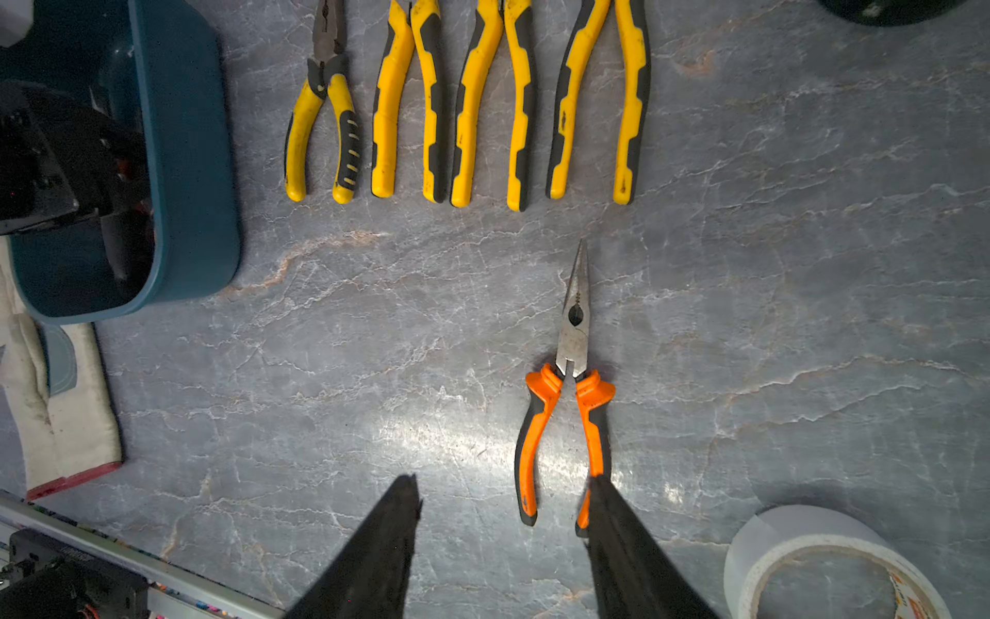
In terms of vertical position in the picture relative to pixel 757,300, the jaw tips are further down.
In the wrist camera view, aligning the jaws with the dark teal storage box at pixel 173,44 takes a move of 0.228 m left and 0.129 m up.
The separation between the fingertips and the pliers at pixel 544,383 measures 0.117 m.
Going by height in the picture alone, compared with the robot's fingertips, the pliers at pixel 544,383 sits higher.
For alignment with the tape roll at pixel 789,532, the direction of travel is right.
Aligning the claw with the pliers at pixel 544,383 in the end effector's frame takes 0.027 m right and 0.047 m down.
